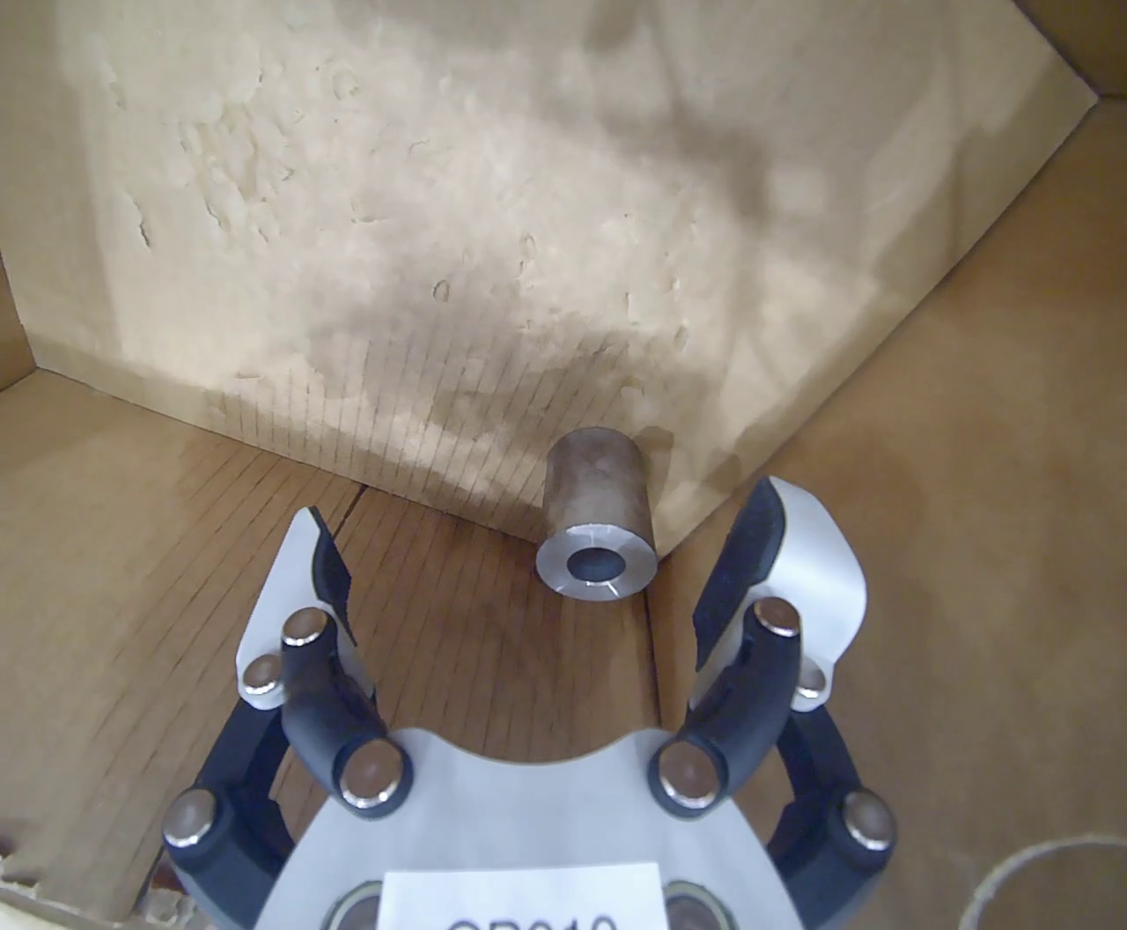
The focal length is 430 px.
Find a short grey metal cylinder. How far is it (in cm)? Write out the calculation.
Position in the image: (596, 553)
Edge pixels: (596, 427), (596, 600)
Span in pixels = 600 - 427 = 173 px
Real span ≈ 6.1 cm
Depth = focal length · real span / span in pixels = 430 · 6.1 / 173 = 15.2 cm
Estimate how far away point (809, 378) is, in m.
0.141
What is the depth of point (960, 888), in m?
0.071
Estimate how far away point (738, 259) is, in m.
0.119
